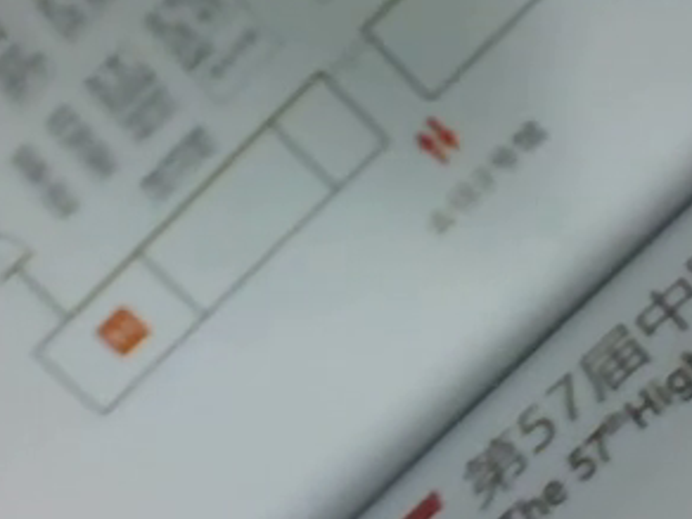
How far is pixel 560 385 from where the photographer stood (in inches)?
7.58

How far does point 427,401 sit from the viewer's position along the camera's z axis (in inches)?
7.94

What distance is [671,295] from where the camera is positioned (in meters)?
0.190

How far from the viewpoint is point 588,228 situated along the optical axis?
19.7cm

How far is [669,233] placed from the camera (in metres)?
0.192

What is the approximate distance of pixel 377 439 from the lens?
0.203m

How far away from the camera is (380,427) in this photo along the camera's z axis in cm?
20.3

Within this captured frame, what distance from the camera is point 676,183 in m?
0.195

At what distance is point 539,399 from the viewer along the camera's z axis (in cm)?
19.3
